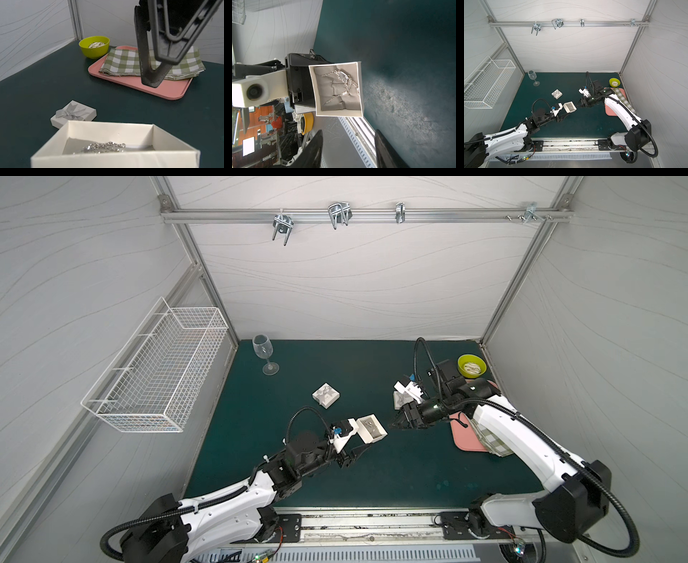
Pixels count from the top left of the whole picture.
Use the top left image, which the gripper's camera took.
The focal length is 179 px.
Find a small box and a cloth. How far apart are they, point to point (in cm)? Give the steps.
Small box: at (74, 113), depth ≈ 39.9 cm
Cloth: at (124, 63), depth ≈ 59.8 cm
Gap across the image ≈ 18.5 cm
Depth gap = 59.8 - 39.9 = 19.9 cm
Total distance = √(gap across the image² + depth gap²) = √(18.5² + 19.9²) = 27.2 cm
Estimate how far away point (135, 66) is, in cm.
58.0
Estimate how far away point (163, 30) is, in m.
0.11
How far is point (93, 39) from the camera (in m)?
0.69
